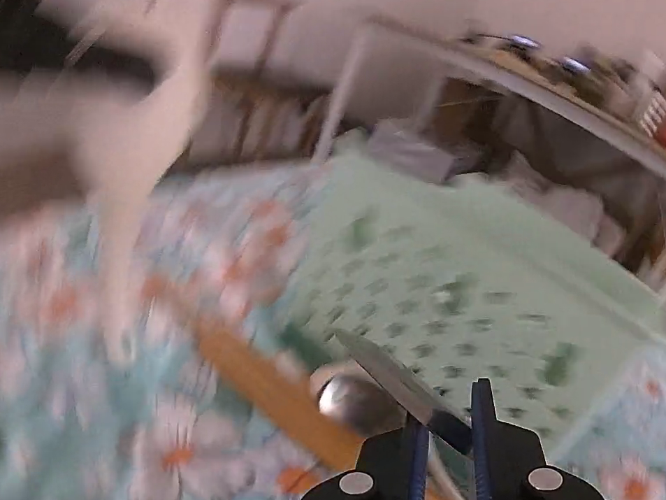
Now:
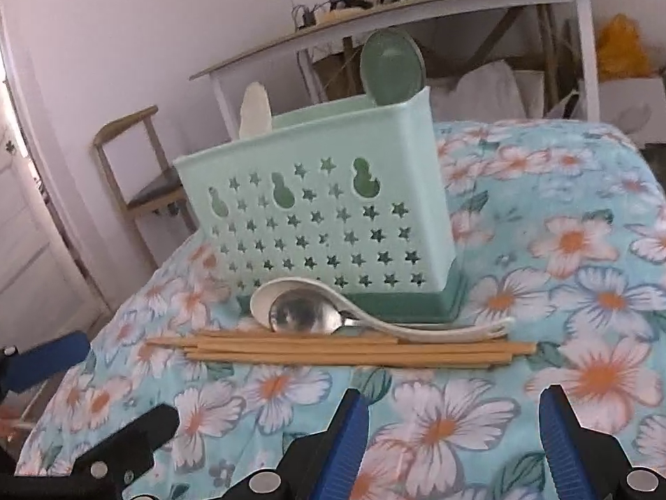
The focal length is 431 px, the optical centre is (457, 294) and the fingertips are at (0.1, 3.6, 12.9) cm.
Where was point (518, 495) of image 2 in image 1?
out of view
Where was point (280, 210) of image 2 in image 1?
[431, 306]
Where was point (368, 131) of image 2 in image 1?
[610, 333]
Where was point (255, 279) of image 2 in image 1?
[330, 329]
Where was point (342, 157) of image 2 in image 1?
[557, 329]
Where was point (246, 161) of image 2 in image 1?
[441, 230]
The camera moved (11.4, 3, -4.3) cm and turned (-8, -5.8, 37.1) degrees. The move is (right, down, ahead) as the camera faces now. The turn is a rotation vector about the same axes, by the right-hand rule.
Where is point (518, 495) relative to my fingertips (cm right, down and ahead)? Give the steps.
In image 1: out of view, so can't triangulate
Depth: about 16.7 cm
Right of the camera: about 2.6 cm
Down from the camera: about 8.5 cm
From the fingertips = (right, down, depth) - fingertips = (2.6, 8.5, 16.7) - (0.1, 3.6, 12.9) = (2.5, 4.9, 3.8) cm
Between the fingers? no
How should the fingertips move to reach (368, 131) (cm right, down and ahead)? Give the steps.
In image 1: (610, 333)
Lens distortion: small
With the camera's turn undone = (610, 333) rotated by (8, 5.8, -37.1) degrees = (633, 157)
Shift in x = 633 - 368 = 265 px
Pixels from centre = 633 - 457 = 176 px
Depth = (focal length * move right - pixels from centre * move ahead) / shift = (431 * 11.4 - 176 * (-4.3)) / 265 = (4913.4 - (-756.8)) / 265 = 5670.2 / 265 = 21.4 cm
Right of the camera: about -4.7 cm
Down from the camera: about -8.7 cm
From the fingertips = (right, down, depth) - fingertips = (-4.7, -8.7, 21.4) - (0.1, 3.6, 12.9) = (-4.8, -12.3, 8.5) cm
Between the fingers? no
